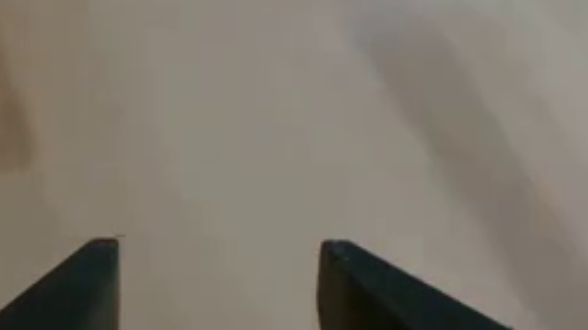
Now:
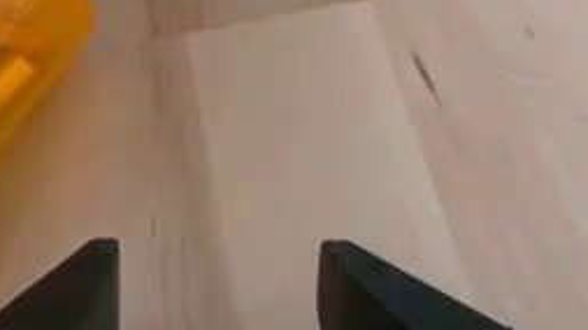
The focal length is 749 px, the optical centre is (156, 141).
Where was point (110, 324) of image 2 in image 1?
on the gripper
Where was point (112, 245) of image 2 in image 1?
on the gripper
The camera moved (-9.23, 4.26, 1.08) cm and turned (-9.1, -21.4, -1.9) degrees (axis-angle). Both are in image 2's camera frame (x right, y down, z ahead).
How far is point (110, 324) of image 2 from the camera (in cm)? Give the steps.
Same point in image 1: it moves with the camera, so can't triangulate
Depth by eye: about 8.9 cm
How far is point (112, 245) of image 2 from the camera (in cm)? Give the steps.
Same point in image 1: it moves with the camera, so can't triangulate
Depth by eye: about 10.2 cm
